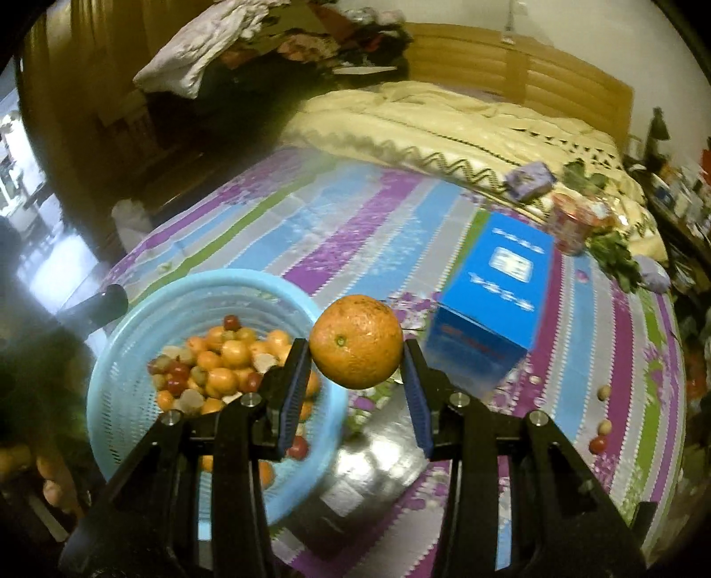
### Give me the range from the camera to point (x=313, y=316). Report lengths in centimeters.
30.9 centimeters

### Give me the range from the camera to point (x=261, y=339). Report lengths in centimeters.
39.3 centimeters

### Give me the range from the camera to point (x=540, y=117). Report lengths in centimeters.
86.3 centimeters

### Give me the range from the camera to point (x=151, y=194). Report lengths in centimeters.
98.6 centimeters

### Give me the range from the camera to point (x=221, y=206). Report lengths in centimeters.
67.1 centimeters

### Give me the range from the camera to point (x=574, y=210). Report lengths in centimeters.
45.1 centimeters

